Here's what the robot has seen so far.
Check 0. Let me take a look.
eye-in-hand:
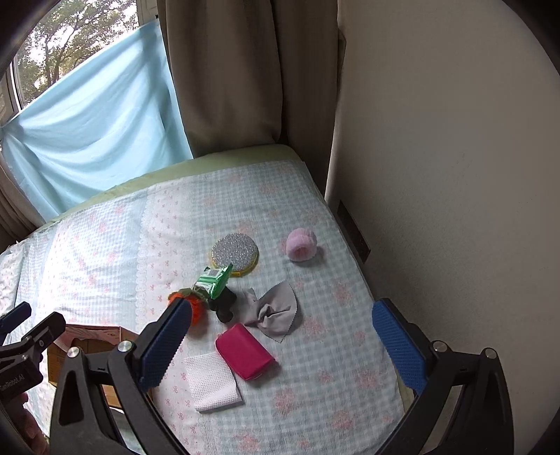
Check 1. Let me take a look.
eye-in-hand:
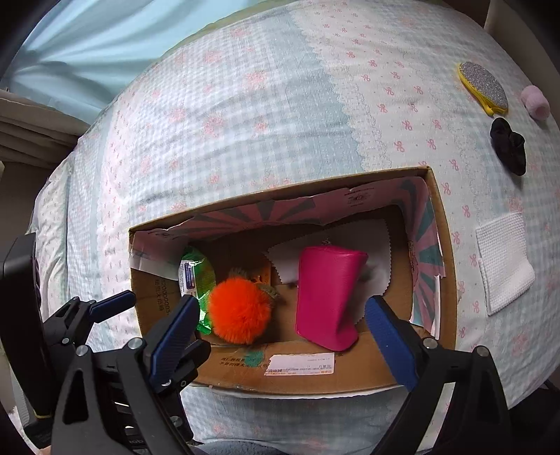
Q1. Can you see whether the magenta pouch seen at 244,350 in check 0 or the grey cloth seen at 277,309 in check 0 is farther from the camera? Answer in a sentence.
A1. Seen from the camera, of the magenta pouch seen at 244,350 in check 0 and the grey cloth seen at 277,309 in check 0 the further one is the grey cloth.

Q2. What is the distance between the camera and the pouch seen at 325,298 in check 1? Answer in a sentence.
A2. The distance between the lens and the pouch seen at 325,298 in check 1 is 7.4 in.

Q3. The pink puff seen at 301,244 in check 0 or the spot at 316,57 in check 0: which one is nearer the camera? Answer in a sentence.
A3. Checking the pink puff seen at 301,244 in check 0 against the spot at 316,57 in check 0, the one with less depth is the pink puff seen at 301,244 in check 0.

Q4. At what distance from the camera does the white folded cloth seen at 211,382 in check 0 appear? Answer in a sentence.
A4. The scene depth at the white folded cloth seen at 211,382 in check 0 is 13.1 in.

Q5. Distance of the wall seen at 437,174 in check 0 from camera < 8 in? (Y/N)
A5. N.

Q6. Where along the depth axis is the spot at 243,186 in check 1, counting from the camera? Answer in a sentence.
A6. The spot at 243,186 in check 1 appears at a camera distance of 10.7 in.

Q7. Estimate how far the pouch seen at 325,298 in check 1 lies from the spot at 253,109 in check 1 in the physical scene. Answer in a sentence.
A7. The actual distance between the spot at 253,109 in check 1 and the pouch seen at 325,298 in check 1 is close to 10.7 in.

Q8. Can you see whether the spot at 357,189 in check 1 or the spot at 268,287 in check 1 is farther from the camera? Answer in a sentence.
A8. Of the pair the spot at 357,189 in check 1 and the spot at 268,287 in check 1, the one farther out is the spot at 268,287 in check 1.

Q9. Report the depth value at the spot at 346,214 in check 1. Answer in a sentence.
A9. The spot at 346,214 in check 1 has a depth from the camera of 8.5 in.

